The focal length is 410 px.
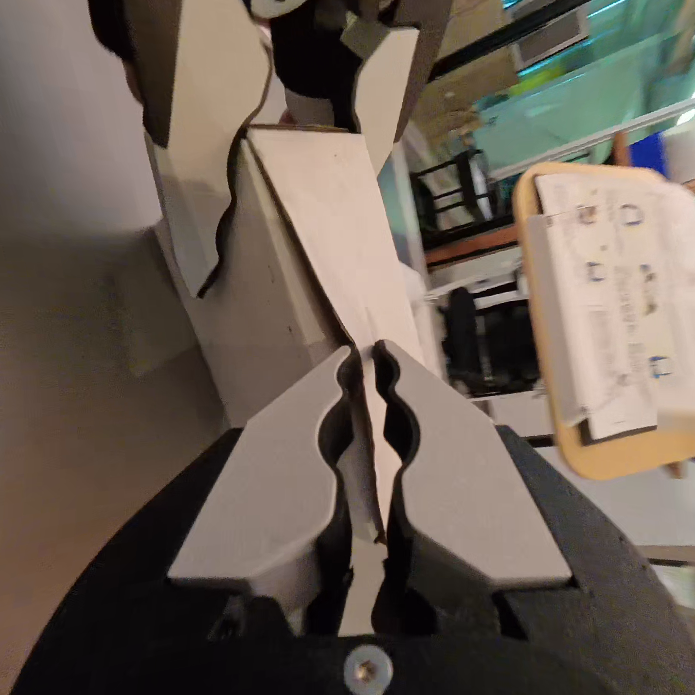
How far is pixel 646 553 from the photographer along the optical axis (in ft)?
12.673

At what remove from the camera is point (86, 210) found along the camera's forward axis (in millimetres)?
191

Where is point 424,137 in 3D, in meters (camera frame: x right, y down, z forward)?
(0.780, -2.006, 4.211)

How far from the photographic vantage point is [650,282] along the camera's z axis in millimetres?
461

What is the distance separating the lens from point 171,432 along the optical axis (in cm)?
20.0

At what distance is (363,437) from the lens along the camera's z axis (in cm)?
14.2

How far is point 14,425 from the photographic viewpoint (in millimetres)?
148

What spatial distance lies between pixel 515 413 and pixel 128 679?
4735mm

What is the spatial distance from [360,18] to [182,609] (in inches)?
6.43

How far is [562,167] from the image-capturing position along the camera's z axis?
455 millimetres

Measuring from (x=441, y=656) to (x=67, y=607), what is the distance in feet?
0.174

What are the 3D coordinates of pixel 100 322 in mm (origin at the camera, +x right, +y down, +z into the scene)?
(-103, -9, 183)

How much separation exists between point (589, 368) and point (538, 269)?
0.115m

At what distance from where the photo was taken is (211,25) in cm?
11.6

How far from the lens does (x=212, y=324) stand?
20.0 cm

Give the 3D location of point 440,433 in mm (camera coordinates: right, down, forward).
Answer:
(21, 20, 90)

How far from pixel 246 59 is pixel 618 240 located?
473mm
